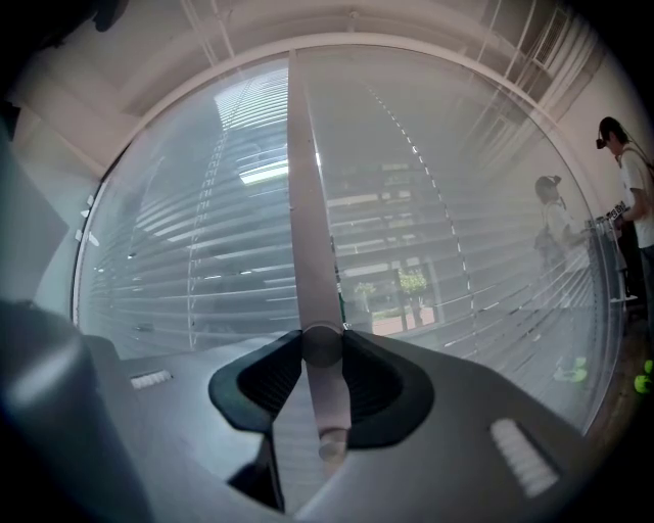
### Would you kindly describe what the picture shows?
A wide-angle wrist or gripper camera looks past two dark gripper fingers at a glass window with horizontal blinds and a pale vertical bar, while a person in a white top and a headset stands at the right.

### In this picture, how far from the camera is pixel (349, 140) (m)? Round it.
Roughly 0.19 metres.

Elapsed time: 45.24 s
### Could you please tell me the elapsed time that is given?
45.24 s

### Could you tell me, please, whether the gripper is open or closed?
The gripper looks closed or nearly closed, with its fingertips meeting around the pale vertical bar.

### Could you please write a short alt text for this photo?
Fisheye view past a dark two-fingered gripper towards a window with blinds.

